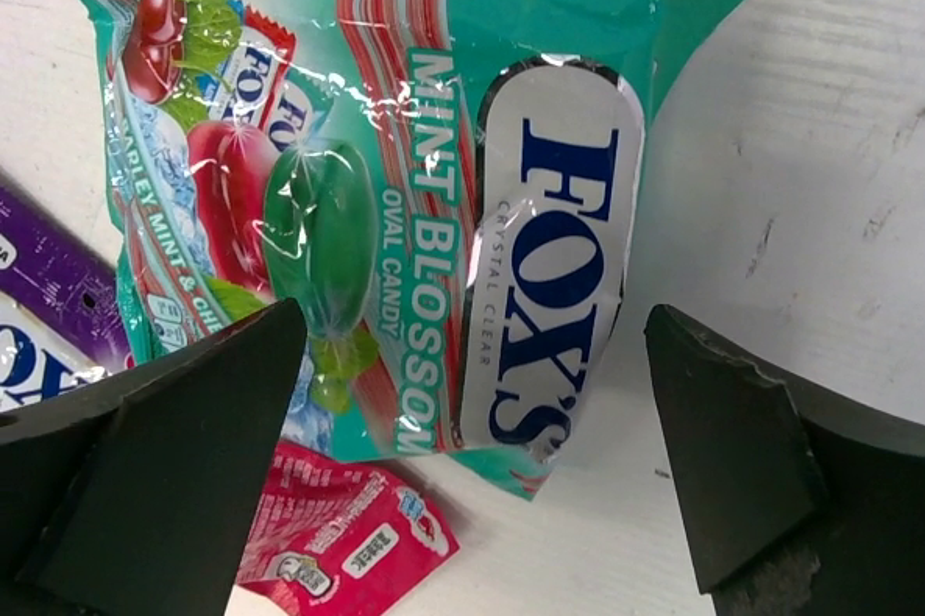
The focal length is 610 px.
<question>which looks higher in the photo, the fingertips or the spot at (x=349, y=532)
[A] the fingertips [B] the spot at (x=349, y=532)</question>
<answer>A</answer>
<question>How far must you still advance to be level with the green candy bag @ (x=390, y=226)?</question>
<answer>0.9 centimetres.</answer>
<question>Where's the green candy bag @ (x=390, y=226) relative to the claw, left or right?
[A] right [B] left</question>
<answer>B</answer>
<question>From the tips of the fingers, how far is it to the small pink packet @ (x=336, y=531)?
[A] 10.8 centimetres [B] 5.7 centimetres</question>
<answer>A</answer>
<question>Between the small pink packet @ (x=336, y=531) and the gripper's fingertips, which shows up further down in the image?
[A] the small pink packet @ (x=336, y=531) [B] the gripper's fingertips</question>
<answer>A</answer>
